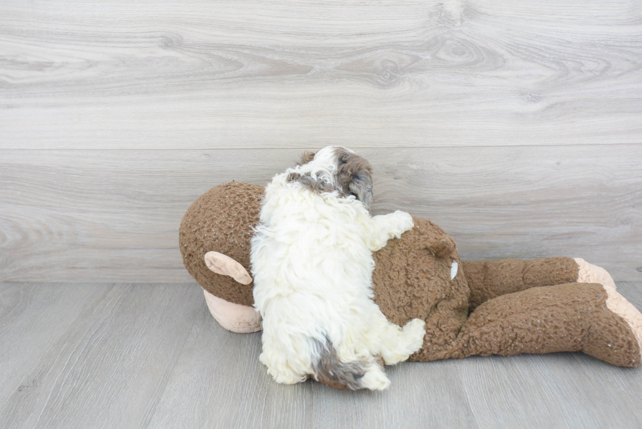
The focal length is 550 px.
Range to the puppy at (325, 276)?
602 mm
